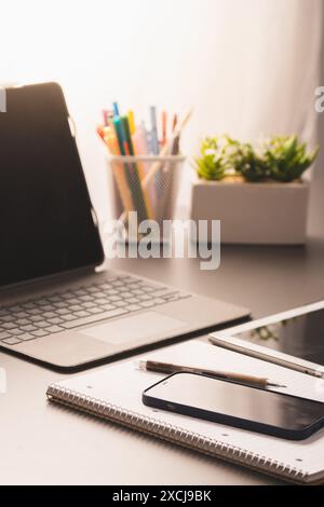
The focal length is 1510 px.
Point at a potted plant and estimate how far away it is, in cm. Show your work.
Location: (254, 189)
Opposite edges: (197, 174), (307, 203)
Size in the image = √((307 - 197)² + (203 - 174)²) = 114 px
Actual size ≈ 14.0 cm
Depth = focal length · actual size / size in the image = 1510 · 14.0 / 114 = 185.4 cm
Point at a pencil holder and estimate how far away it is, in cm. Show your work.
Location: (145, 187)
Opposite edges: (111, 202), (180, 172)
Size in the image = √((180 - 111)² + (202 - 172)²) = 75 px
Actual size ≈ 9.2 cm
Depth = focal length · actual size / size in the image = 1510 · 9.2 / 75 = 185.2 cm
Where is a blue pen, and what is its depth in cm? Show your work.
Location: (154, 131)
Opposite edges: (152, 106), (156, 154)
Size in the image = √((156 - 152)² + (154 - 106)²) = 48 px
Actual size ≈ 6.0 cm
Depth = focal length · actual size / size in the image = 1510 · 6.0 / 48 = 188.8 cm
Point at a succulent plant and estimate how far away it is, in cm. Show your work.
Location: (254, 159)
Opposite edges: (196, 160), (315, 158)
Size in the image = √((315 - 196)² + (160 - 158)²) = 119 px
Actual size ≈ 14.7 cm
Depth = focal length · actual size / size in the image = 1510 · 14.7 / 119 = 186.5 cm
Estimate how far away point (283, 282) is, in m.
1.703
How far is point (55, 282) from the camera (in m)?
1.642
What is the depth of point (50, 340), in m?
1.476
